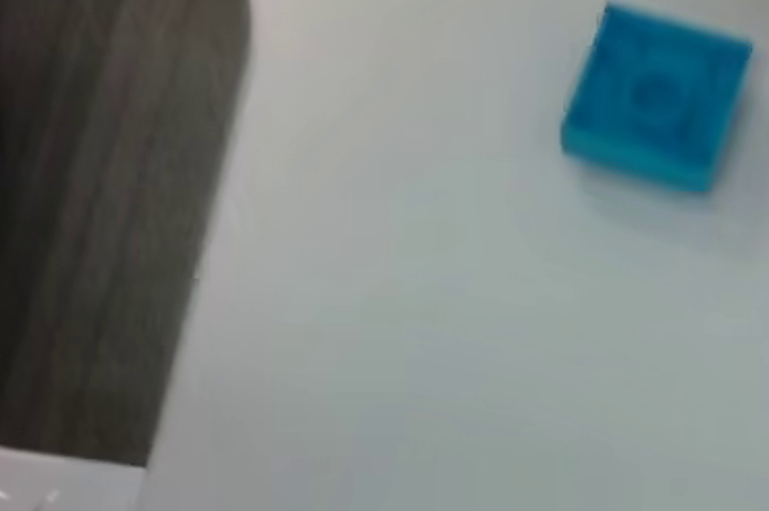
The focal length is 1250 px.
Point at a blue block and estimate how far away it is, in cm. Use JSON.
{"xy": [657, 94], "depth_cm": 26.7}
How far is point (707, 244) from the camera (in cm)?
26.6
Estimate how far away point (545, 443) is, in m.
0.25
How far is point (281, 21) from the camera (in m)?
0.29
